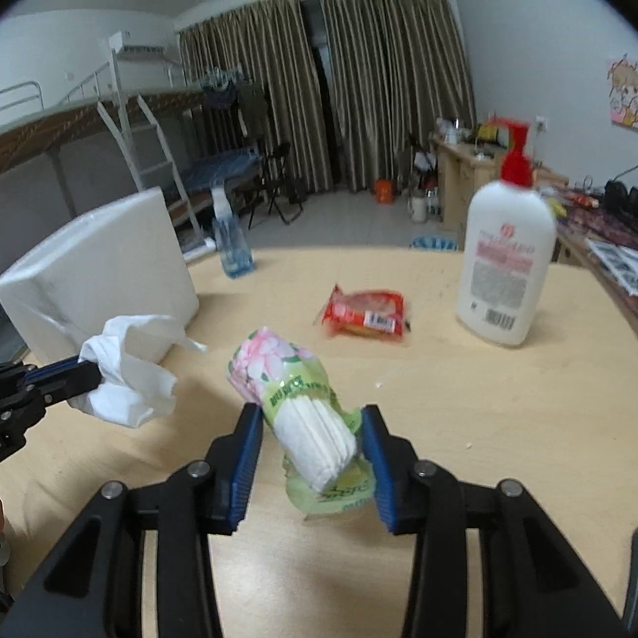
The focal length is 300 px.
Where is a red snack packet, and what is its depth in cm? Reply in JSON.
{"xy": [367, 314], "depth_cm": 27.0}
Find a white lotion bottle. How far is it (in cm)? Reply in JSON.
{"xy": [504, 259], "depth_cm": 19.5}
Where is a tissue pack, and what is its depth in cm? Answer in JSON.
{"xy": [295, 398], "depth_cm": 10.0}
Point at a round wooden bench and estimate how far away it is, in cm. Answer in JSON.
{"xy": [530, 392], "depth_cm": 19.9}
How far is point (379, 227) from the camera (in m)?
2.330
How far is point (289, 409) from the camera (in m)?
0.098
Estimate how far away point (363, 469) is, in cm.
9.3
